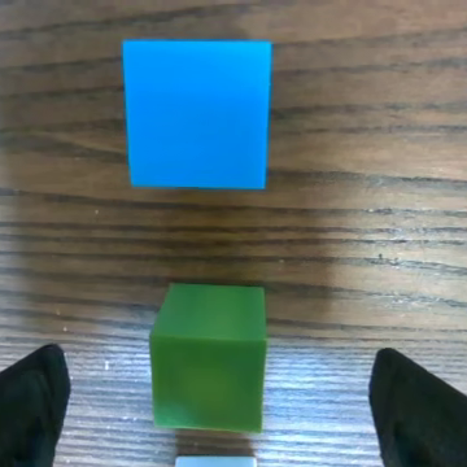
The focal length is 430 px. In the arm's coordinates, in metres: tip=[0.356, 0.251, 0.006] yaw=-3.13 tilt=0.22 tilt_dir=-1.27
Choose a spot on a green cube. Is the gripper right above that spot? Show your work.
Green cube: pixel (208, 340)
Going straight down, the gripper lands at: (218, 368)
Error right in the picture: about -0.002 m
Error up in the picture: about 0.010 m
Picture right, in the arm's axes = (cos(yaw), sin(yaw)) = (cos(-3.13), sin(-3.13)) = (-1.000, -0.012)
Picture up, in the arm's axes = (-sin(yaw), cos(yaw)) = (0.012, -1.000)
Move = error right * picture right + error up * picture up = -0.002 * (-1.000, -0.012) + 0.010 * (0.012, -1.000) = (0.002, -0.010) m
Target = tip + move = (0.356, 0.251) + (0.002, -0.010) = (0.358, 0.241) m
Length of the move = sqrt(0.002^2 + (-0.010)^2) = 0.010 m
Lined up (within 0.02 m)? 0.010 < 0.02, so yes
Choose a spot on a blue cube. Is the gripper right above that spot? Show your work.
Blue cube: pixel (197, 113)
Going straight down, the gripper lands at: (218, 368)
Error right in the picture: about -0.004 m
Error up in the picture: about 0.057 m
Picture right, in the arm's axes = (cos(yaw), sin(yaw)) = (cos(-3.13), sin(-3.13)) = (-1.000, -0.012)
Picture up, in the arm's axes = (-sin(yaw), cos(yaw)) = (0.012, -1.000)
Move = error right * picture right + error up * picture up = -0.004 * (-1.000, -0.012) + 0.057 * (0.012, -1.000) = (0.005, -0.057) m
Target = tip + move = (0.356, 0.251) + (0.005, -0.057) = (0.361, 0.194) m
Length of the move = sqrt(0.005^2 + (-0.057)^2) = 0.057 m
Lined up (within 0.02 m)? 0.057 >= 0.02, so no
